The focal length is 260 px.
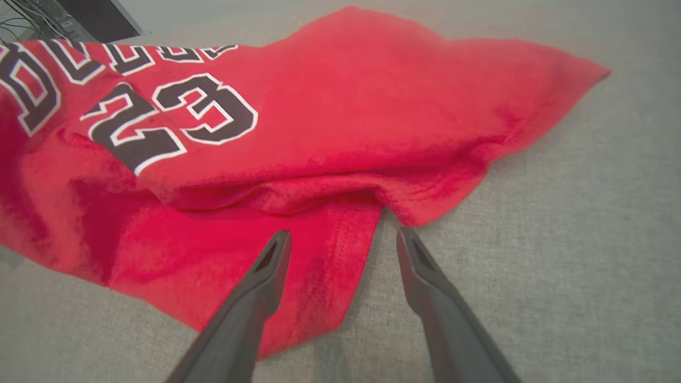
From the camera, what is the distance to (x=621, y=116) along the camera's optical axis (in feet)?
0.442

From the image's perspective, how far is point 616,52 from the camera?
0.162m

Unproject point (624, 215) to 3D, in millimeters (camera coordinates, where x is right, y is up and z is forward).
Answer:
(125, -1, 110)

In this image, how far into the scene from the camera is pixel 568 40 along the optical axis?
0.178 metres

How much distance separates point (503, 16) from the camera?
210 mm

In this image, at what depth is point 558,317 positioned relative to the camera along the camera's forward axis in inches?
3.97

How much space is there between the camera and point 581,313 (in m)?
0.099

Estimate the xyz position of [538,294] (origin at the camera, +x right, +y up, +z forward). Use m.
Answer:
(0.081, -0.033, 0.105)

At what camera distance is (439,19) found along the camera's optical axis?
0.231 meters

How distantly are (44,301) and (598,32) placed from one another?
0.469 meters

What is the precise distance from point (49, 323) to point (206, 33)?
35.4 centimetres

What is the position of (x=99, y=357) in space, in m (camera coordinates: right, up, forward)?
(-0.158, -0.095, 0.165)

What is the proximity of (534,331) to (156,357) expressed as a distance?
0.646ft

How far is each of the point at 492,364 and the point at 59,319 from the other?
0.925 feet

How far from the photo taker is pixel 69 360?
17.2 cm

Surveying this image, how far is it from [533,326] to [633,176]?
0.297ft

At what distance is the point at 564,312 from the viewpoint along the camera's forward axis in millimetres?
101

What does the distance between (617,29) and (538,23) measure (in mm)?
52
